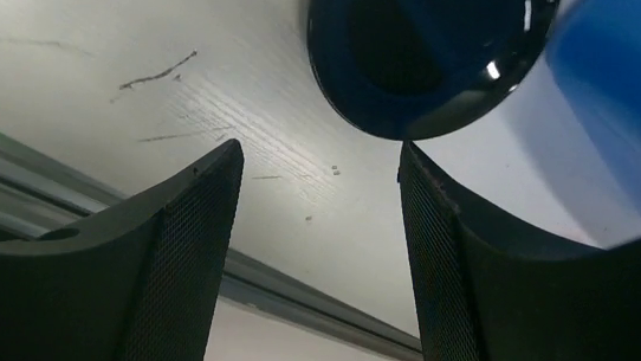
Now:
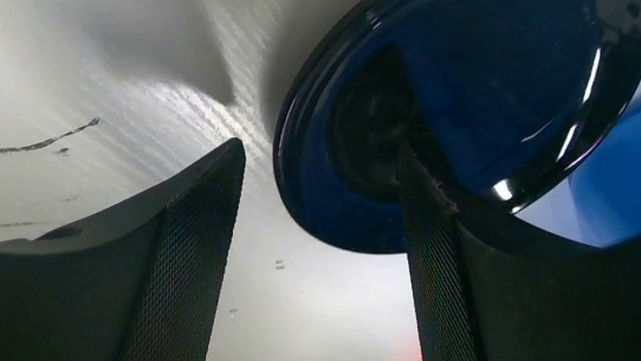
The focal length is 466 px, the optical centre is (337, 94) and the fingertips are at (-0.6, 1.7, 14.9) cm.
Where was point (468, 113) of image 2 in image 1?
[442, 16]
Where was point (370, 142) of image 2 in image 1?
[378, 49]
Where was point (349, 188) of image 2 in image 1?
[371, 82]
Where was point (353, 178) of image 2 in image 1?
[372, 75]
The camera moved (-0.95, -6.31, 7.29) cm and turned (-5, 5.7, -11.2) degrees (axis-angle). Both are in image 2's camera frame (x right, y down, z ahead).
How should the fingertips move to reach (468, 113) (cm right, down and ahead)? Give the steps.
In image 1: (442, 16)
Lens distortion: small
Without the rotation = (442, 16) rotated by (5, -5.7, 11.2) degrees = (413, -7)
Disparity in y = -7 − 113 = -120 px
Pixels from centre = -7 − 94 = -101 px
Depth = (focal length × move down − pixels from centre × move ahead) ÷ disparity = (466 × (-6.31) − (-101) × 7.29) ÷ (-120) = (-2940.46 − (-736.29)) ÷ (-120) = -2204.17 ÷ (-120) = 18.4 cm
Right of the camera = (x − centre x) × depth ÷ focal length = (468 − 337) × 18.4 ÷ 466 = 5.2 cm
Down from the camera = (y − centre y) × depth ÷ focal length = (113 − 94) × 18.4 ÷ 466 = 0.8 cm
From the fingertips = (right, down, depth) − fingertips = (5.2, 0.8, 18.4) − (-0.6, 1.7, 14.9) = (5.8, -0.9, 3.5) cm
Between the fingers? no
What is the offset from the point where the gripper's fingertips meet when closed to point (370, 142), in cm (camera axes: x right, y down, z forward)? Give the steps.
In image 1: (378, 49)
Lens distortion: small
Without the rotation = (378, 49) rotated by (5, -5.7, 11.2) degrees = (344, 12)
Disparity in y = 12 − 142 = -130 px
Pixels from centre = 12 − 94 = -82 px
Depth = (focal length × move down − pixels from centre × move ahead) ÷ disparity = (466 × (-6.31) − (-82) × 7.29) ÷ (-130) = (-2940.46 − (-597.78)) ÷ (-130) = -2342.68 ÷ (-130) = 18.0 cm
Right of the camera = (x − centre x) × depth ÷ focal length = (370 − 337) × 18.0 ÷ 466 = 1.3 cm
Down from the camera = (y − centre y) × depth ÷ focal length = (142 − 94) × 18.0 ÷ 466 = 1.9 cm
From the fingertips = (right, down, depth) − fingertips = (1.3, 1.9, 18.0) − (-0.6, 1.7, 14.9) = (1.9, 0.2, 3.1) cm
Between the fingers? no
